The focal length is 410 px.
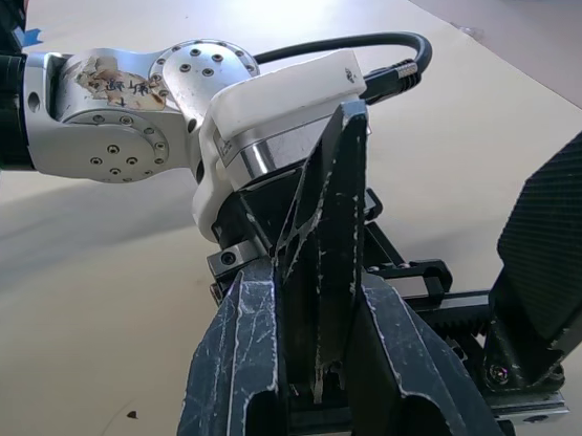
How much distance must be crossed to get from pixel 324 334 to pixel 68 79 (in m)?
0.20

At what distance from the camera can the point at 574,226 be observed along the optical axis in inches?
3.04

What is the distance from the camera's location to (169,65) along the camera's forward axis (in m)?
0.21

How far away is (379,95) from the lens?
0.16 metres

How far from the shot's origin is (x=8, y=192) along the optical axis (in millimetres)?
283

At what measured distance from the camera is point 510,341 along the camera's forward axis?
10.4 cm

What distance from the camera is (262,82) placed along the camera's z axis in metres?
0.13

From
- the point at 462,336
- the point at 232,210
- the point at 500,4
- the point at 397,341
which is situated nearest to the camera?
the point at 397,341

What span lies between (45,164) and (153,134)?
0.192 ft

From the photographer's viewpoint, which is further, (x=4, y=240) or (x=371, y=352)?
(x=4, y=240)

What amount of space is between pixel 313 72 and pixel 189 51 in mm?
108

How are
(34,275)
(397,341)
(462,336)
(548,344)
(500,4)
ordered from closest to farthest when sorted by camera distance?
1. (397,341)
2. (548,344)
3. (462,336)
4. (34,275)
5. (500,4)

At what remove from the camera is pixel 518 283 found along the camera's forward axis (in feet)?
0.32

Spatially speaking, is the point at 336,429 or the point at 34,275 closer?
the point at 336,429

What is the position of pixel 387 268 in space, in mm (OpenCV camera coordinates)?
(30, 16, 129)

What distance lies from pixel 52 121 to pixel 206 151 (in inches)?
3.52

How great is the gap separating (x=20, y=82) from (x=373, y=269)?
187 millimetres

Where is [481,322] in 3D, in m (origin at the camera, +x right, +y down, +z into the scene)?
(0.053, 0.029, 0.115)

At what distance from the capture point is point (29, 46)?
1.424 ft

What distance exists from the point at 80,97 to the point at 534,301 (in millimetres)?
205

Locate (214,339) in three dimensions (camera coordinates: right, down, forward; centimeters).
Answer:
(-1.3, 2.0, 6.9)

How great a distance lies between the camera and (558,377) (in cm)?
10.2

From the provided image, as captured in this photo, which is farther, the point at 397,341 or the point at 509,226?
the point at 509,226
